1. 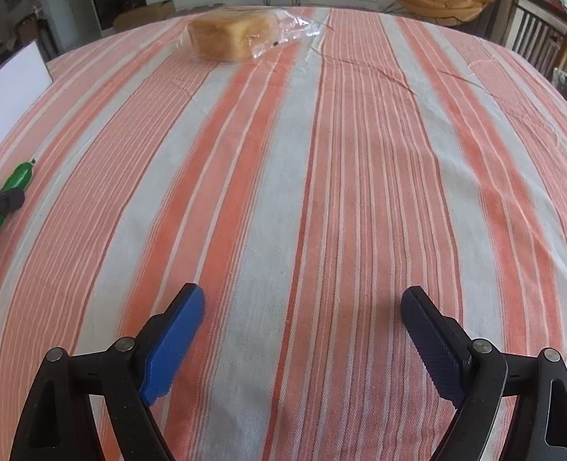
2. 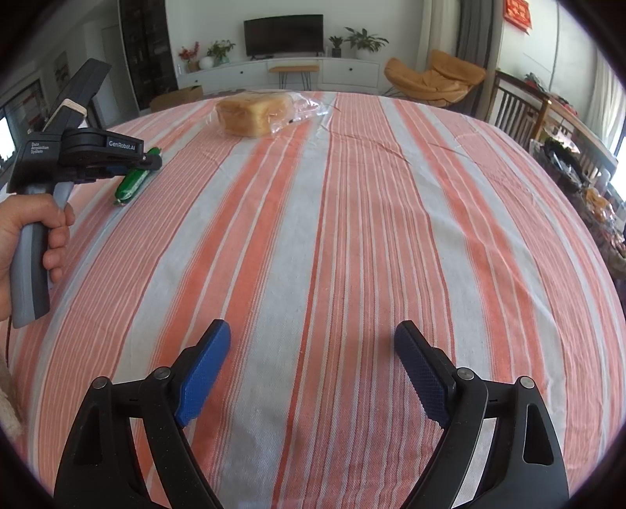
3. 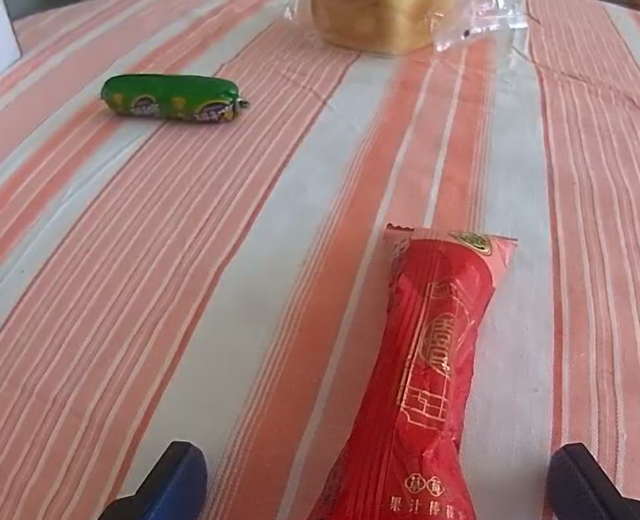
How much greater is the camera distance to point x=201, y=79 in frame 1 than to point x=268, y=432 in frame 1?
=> 13.6 centimeters
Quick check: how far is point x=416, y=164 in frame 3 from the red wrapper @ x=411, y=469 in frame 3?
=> 14.2 centimeters
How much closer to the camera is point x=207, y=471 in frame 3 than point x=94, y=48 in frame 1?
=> 26.6 centimeters
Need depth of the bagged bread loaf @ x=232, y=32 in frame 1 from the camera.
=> 20.6 centimeters
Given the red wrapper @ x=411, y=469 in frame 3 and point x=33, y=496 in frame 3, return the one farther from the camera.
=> point x=33, y=496 in frame 3
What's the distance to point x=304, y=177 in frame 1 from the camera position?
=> 15.5 centimeters
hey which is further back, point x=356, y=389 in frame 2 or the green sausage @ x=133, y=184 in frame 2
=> the green sausage @ x=133, y=184 in frame 2
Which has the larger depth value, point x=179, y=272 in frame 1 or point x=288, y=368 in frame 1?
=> point x=179, y=272 in frame 1
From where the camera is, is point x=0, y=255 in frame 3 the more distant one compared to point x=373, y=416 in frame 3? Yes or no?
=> yes
